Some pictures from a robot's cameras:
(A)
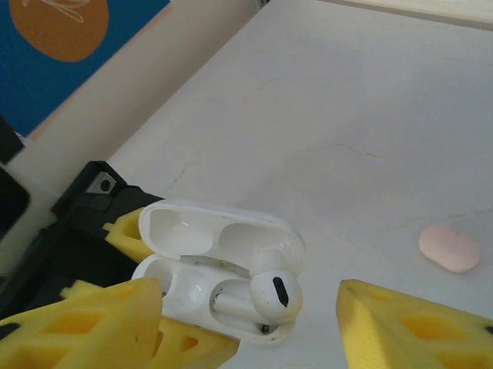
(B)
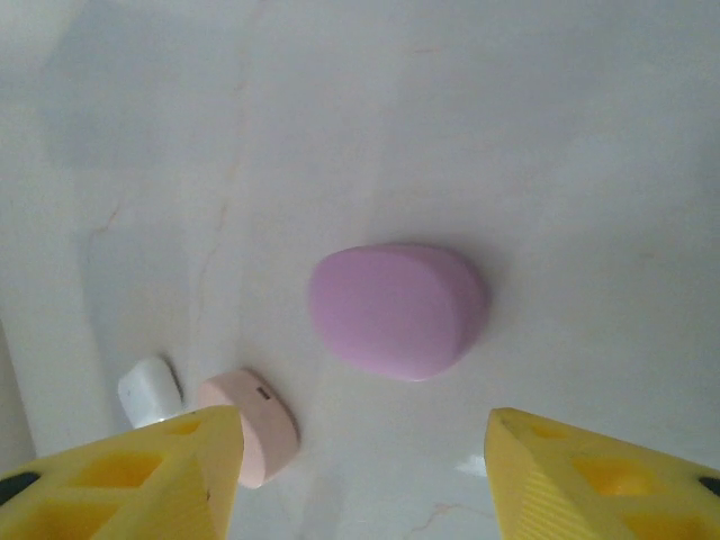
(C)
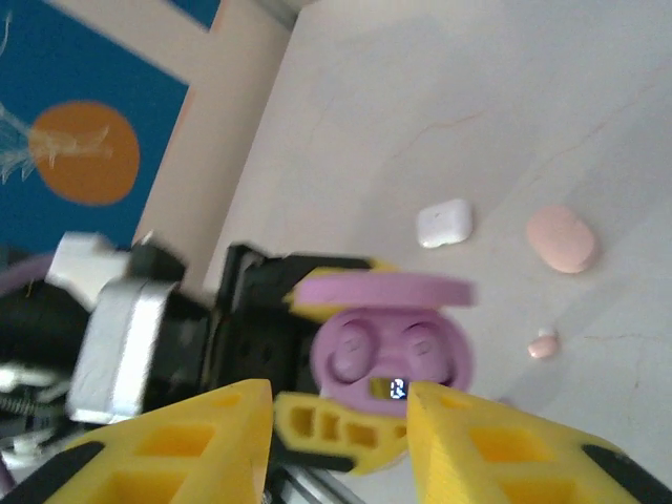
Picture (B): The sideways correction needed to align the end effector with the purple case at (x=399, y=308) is 1 centimetre right.
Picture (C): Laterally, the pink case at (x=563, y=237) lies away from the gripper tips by 18 centimetres right.
